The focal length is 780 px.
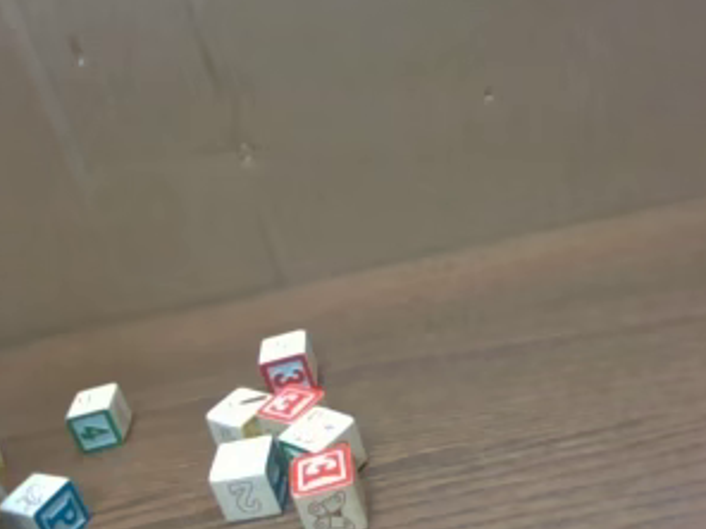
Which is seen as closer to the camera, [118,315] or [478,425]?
[478,425]

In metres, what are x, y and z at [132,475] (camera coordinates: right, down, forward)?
(-0.133, 0.128, 0.457)

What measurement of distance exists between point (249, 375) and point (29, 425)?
0.558ft

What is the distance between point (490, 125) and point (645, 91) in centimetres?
11.0

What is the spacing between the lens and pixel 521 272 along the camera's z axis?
1.837ft

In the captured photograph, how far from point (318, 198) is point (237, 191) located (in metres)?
0.066

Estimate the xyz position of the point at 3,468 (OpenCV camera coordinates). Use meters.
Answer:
(-0.234, 0.137, 0.503)

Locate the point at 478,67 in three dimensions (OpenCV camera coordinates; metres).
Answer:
(0.090, -0.141, 0.569)

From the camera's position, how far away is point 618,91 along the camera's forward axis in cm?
56.6

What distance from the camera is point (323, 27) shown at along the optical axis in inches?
22.35

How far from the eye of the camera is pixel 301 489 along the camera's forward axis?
356mm

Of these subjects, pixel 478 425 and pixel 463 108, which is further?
pixel 463 108

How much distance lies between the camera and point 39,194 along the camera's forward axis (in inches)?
25.39

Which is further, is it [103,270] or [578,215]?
[103,270]

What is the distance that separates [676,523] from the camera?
0.319m

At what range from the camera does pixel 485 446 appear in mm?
395

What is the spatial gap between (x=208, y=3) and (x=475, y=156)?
0.227 m

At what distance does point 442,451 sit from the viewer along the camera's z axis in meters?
0.400

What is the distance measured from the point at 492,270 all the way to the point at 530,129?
10.8 centimetres

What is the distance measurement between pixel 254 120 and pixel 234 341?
17.1 centimetres

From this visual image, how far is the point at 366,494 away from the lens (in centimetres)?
38.6

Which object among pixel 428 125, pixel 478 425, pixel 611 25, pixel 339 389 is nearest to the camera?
pixel 478 425

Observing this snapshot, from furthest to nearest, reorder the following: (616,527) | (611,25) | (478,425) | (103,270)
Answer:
1. (103,270)
2. (611,25)
3. (478,425)
4. (616,527)
